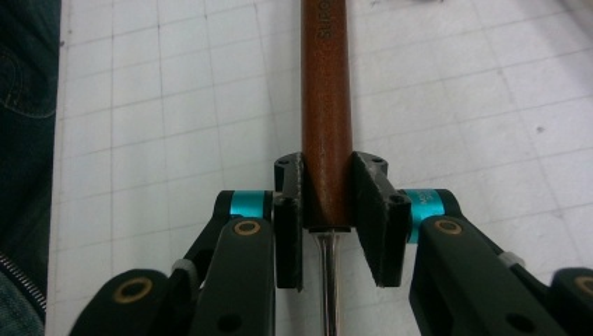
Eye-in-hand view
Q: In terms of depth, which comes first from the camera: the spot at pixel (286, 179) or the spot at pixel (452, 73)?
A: the spot at pixel (286, 179)
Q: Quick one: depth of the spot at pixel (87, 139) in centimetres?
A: approximately 13.4 cm
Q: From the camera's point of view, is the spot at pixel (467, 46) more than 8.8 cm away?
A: yes
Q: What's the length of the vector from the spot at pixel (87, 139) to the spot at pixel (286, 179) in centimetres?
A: approximately 10.5 cm
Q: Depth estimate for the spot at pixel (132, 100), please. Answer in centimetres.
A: approximately 13.7 cm
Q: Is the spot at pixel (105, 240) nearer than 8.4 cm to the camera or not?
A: no
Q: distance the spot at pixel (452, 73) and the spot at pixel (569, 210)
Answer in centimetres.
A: approximately 6.6 cm
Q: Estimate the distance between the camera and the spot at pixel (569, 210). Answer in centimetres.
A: approximately 10.7 cm
